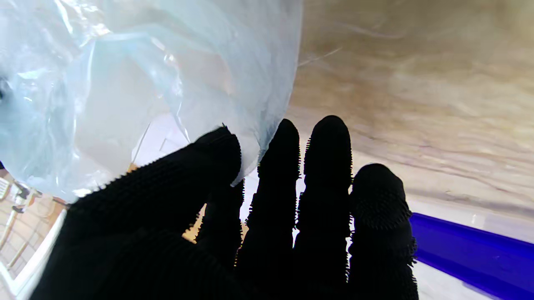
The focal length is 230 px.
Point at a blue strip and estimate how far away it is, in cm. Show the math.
Pixel: (486, 258)
Endpoints: (466, 282), (480, 230)
Size in pixels = √((480 - 466)² + (282 - 230)²) = 54 px
Actual size ≈ 3.1 cm
Depth = focal length · actual size / size in pixels = 230 · 3.1 / 54 = 13.2 cm
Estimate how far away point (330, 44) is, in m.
0.075
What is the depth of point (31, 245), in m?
0.471
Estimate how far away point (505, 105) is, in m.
0.065
